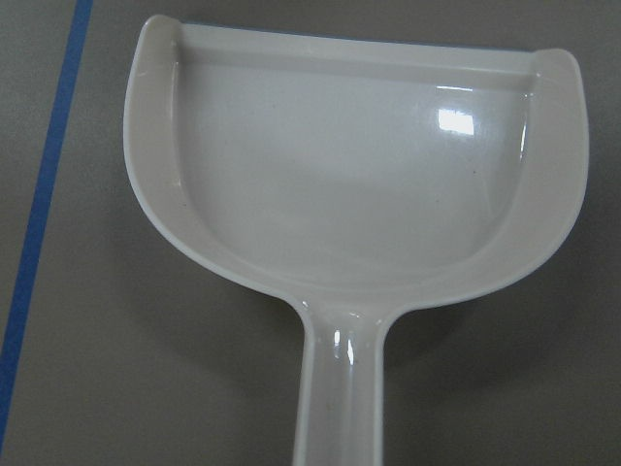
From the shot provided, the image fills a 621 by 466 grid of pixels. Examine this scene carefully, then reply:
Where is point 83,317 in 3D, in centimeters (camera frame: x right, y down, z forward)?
(-12.0, 4.3, 23.7)

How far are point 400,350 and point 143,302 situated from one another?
138 millimetres

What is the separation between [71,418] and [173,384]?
53 mm

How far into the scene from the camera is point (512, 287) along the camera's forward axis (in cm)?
24.3

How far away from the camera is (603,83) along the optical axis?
26.9 centimetres

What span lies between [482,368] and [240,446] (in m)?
0.130

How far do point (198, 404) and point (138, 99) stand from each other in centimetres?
16.3

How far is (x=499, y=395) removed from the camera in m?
0.232

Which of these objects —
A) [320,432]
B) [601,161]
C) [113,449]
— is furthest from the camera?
[601,161]

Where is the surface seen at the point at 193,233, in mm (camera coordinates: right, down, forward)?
(-60, -1, 232)

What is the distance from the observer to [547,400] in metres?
0.231

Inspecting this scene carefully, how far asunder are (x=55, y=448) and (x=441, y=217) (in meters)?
0.232

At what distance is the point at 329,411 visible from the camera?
0.174 m

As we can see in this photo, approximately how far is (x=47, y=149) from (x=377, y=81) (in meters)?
0.195

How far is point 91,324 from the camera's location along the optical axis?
23.7 cm

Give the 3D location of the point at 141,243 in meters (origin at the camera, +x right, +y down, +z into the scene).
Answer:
(-0.093, 0.004, 0.246)

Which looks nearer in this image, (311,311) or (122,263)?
(311,311)

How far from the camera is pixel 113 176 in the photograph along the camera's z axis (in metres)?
0.254

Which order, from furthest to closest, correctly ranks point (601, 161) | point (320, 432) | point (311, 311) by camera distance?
point (601, 161) → point (311, 311) → point (320, 432)

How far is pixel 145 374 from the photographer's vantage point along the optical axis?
23.2cm

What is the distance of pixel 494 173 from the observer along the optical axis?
256 mm

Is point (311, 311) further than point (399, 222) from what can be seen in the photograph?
No
